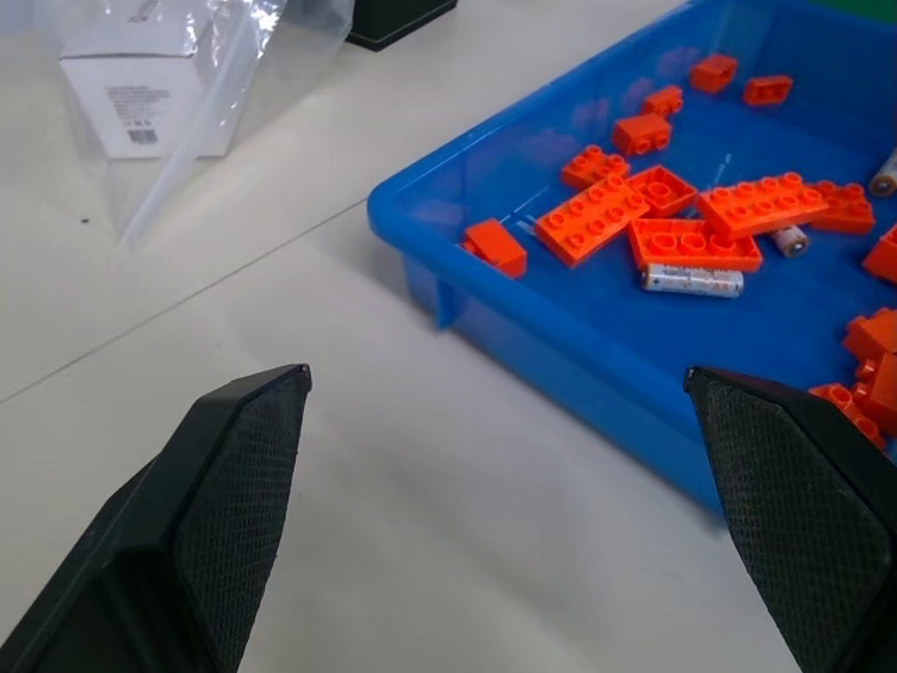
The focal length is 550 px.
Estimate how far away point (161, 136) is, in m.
0.319
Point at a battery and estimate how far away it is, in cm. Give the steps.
Location: (691, 279)
Edges: (642, 277), (742, 285)
Span in pixels = √((742 - 642)² + (285 - 277)²) = 100 px
Physical span ≈ 4.7 cm
Depth = focal length · physical span / span in pixels = 550 · 4.7 / 100 = 25.9 cm
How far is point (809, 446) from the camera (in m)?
0.067
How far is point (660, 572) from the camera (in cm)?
18.6
